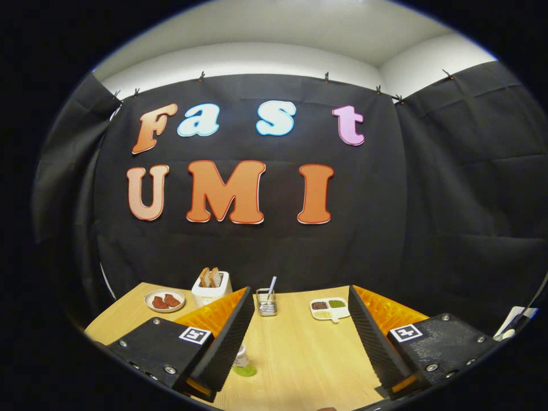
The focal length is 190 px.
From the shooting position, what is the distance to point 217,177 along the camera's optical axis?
32.44 inches

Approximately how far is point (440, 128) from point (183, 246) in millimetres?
1516

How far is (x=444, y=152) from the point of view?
0.617 metres

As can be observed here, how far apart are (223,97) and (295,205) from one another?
80.1 cm

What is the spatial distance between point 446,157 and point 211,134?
1199mm

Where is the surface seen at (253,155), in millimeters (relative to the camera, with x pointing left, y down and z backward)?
(102, -266, -843)

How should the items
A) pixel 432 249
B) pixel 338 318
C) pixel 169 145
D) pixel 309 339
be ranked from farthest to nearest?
pixel 169 145 > pixel 432 249 > pixel 338 318 > pixel 309 339

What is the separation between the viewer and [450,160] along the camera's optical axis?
585 mm

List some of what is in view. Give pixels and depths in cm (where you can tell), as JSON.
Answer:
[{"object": "bottle", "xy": [242, 358]}, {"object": "table", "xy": [302, 353], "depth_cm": 37.6}]

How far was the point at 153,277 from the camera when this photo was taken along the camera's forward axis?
814mm

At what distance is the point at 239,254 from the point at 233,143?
0.593 meters

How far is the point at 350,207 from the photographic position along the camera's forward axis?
2.805 feet

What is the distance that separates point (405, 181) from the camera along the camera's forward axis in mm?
885

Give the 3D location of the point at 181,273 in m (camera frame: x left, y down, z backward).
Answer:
(0.486, 0.382, -0.819)

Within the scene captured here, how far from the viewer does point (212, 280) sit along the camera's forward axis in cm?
61.4

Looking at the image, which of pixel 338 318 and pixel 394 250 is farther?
pixel 394 250

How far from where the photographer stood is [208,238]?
823 mm

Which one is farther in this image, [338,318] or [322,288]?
[322,288]
